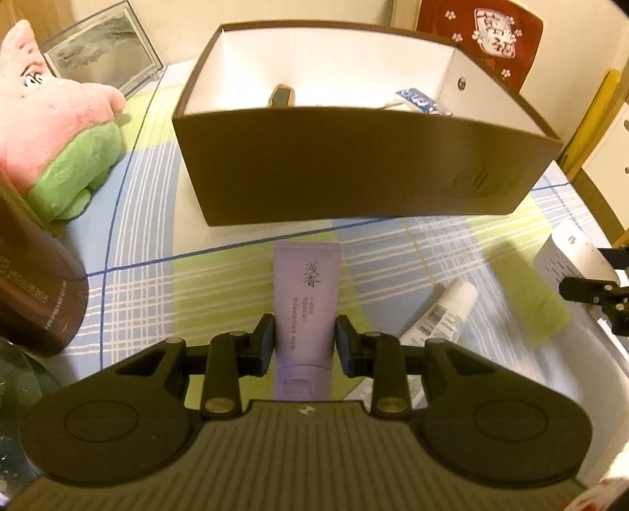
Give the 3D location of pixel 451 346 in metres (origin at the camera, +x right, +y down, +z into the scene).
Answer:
(0.048, 0.033, 0.085)

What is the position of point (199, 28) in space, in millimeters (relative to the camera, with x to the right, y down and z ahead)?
(-206, -427, 418)

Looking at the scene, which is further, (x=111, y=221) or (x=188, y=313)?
(x=111, y=221)

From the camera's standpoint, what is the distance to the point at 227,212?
24.3cm

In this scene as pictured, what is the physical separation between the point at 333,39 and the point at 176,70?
12.42 inches

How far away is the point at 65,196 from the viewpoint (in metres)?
0.217

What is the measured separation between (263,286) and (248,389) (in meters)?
0.082

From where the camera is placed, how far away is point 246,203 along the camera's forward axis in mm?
236

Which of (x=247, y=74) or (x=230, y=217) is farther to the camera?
(x=247, y=74)

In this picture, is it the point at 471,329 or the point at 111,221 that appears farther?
the point at 111,221

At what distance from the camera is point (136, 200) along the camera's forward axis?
0.272 metres

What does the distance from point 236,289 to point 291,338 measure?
0.329 feet

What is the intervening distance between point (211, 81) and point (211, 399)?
11.72 inches

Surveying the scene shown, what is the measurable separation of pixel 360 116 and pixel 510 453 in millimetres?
183

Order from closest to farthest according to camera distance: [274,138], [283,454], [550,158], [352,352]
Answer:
1. [283,454]
2. [352,352]
3. [274,138]
4. [550,158]

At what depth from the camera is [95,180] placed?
263 mm

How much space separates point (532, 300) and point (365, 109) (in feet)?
0.808

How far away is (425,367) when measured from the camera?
8.9 cm

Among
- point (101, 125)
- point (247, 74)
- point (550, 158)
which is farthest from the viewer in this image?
point (247, 74)

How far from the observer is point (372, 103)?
380 millimetres

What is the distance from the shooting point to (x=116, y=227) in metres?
0.252

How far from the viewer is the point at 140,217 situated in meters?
0.260

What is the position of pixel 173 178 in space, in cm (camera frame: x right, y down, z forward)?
(-14.4, -7.7, 28.9)
